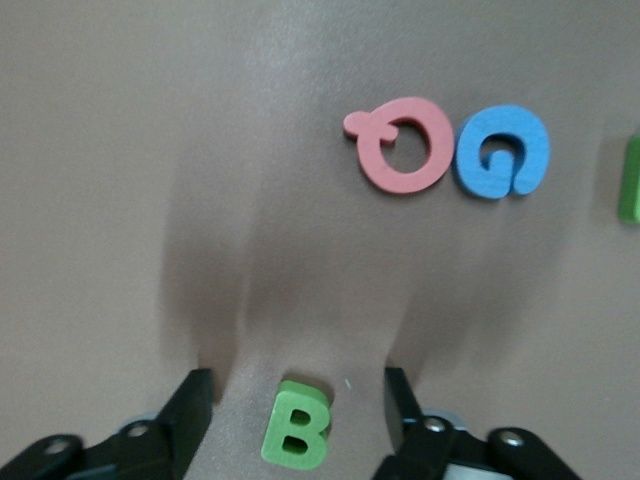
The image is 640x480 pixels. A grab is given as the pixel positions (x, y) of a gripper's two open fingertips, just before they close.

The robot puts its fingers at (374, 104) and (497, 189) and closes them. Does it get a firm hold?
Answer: No

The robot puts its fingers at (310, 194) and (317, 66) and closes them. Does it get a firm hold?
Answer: No

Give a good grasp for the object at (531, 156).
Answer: [[432, 223], [449, 72]]

